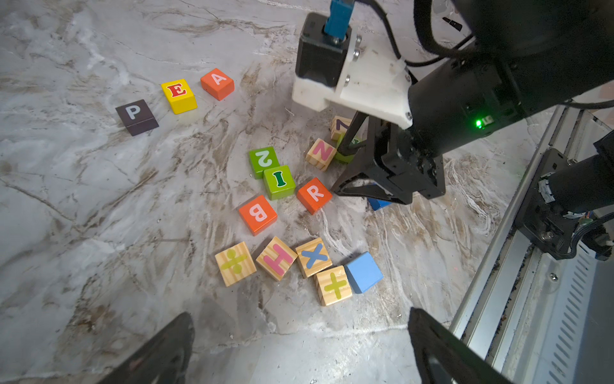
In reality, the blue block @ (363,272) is 3.4cm wide.
